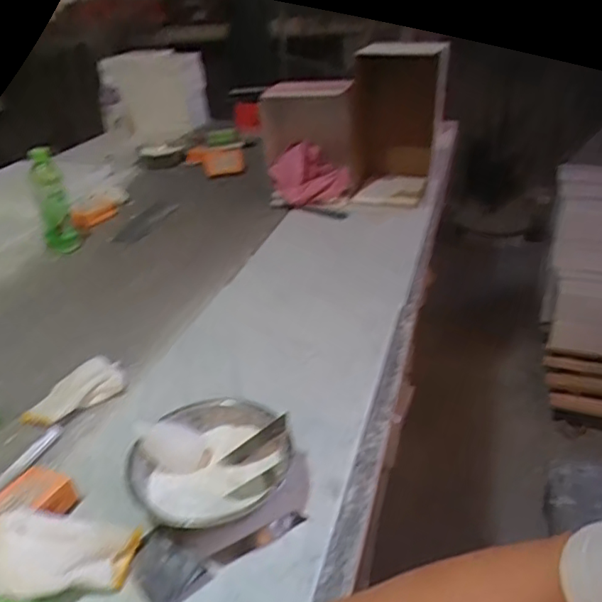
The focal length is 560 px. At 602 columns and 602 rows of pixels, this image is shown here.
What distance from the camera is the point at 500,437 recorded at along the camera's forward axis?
71.95 inches

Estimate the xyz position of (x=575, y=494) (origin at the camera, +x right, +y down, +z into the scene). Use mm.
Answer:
(354, 249, 723)

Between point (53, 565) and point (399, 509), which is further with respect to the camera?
point (399, 509)

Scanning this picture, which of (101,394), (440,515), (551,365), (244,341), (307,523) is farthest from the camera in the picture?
(440,515)

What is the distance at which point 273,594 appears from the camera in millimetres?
483

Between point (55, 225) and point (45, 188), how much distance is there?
7.4 cm

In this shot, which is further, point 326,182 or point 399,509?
point 399,509

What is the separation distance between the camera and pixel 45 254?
3.614 ft

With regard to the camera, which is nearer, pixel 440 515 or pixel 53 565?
pixel 53 565

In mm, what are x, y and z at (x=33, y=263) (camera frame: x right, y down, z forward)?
(-510, -72, 1069)

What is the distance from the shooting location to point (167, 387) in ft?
2.424

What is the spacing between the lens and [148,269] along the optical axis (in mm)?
1059

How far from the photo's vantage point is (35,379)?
78.3cm

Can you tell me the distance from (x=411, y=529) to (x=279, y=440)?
1749 mm

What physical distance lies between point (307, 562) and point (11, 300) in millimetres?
739

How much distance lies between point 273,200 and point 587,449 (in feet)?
4.114

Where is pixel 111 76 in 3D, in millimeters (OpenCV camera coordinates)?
(-613, -725, 1812)

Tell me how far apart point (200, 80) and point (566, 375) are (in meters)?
1.523

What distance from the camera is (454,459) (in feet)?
6.386

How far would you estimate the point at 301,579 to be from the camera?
1.629 ft

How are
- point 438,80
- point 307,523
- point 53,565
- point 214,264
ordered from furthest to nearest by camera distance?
point 438,80
point 214,264
point 307,523
point 53,565

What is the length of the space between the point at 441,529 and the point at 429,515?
3.13 inches

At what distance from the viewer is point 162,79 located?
170.8 cm
